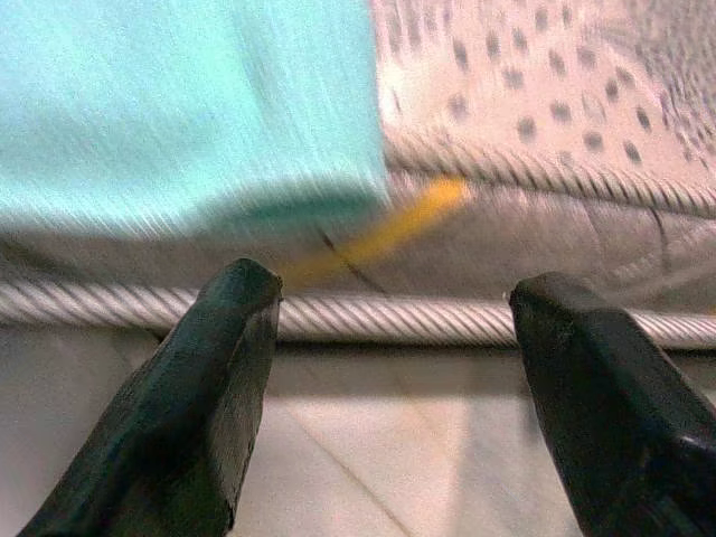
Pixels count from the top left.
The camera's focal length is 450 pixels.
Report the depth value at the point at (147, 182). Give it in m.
Around 0.103 metres.
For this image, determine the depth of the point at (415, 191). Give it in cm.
Around 13.2 centimetres.
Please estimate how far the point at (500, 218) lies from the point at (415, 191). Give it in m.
Around 0.033 metres.
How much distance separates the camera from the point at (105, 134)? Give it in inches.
Around 3.9 inches.
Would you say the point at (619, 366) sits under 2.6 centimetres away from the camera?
No.
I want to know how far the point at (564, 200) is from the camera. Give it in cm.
Around 15.1 centimetres.
